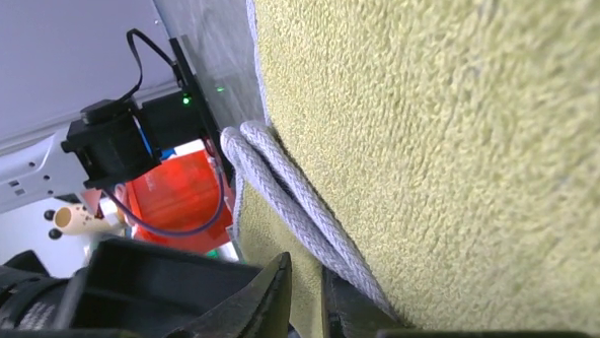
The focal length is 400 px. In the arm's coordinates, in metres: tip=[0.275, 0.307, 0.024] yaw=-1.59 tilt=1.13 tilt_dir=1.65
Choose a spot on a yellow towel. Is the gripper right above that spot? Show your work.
Yellow towel: pixel (455, 108)
Spot straight below the gripper: (305, 262)
Gap right in the image: about 0.034 m
Gap up in the image: about 0.096 m
Image right, in the arm's axes = (cos(yaw), sin(yaw)) = (cos(-1.59), sin(-1.59)) = (-0.019, -1.000)
Image up, in the arm's axes = (-sin(yaw), cos(yaw)) = (1.000, -0.019)
Move = gap right * image right + gap up * image up = 0.034 * (-0.019, -1.000) + 0.096 * (1.000, -0.019) = (0.095, -0.036) m
Goal = tip + move = (0.275, 0.307) + (0.095, -0.036) = (0.370, 0.271) m
Length of the move = sqrt(0.095^2 + (-0.036)^2) = 0.102 m
Lined up (within 0.02 m)? 0.102 >= 0.02, so no
